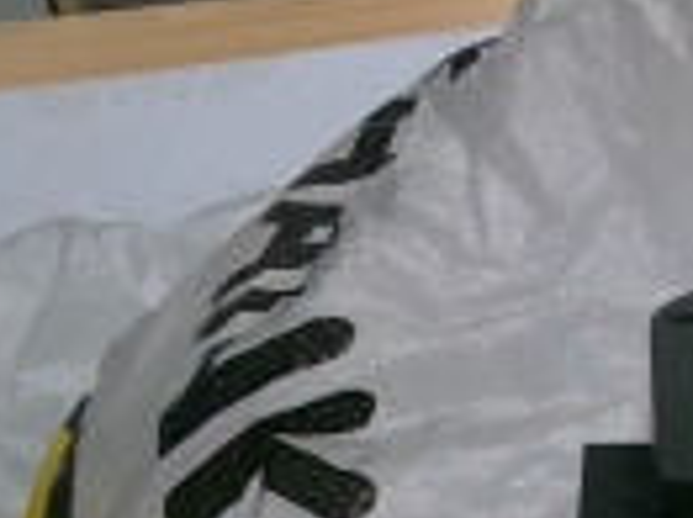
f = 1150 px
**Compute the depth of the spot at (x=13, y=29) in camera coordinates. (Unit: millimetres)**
540

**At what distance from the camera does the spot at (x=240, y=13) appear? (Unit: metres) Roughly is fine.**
0.54

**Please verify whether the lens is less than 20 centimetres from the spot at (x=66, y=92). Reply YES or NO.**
NO

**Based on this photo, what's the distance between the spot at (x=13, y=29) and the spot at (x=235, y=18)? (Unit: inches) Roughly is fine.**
4

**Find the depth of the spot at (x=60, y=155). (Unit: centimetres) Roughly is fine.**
43

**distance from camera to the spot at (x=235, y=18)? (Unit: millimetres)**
534

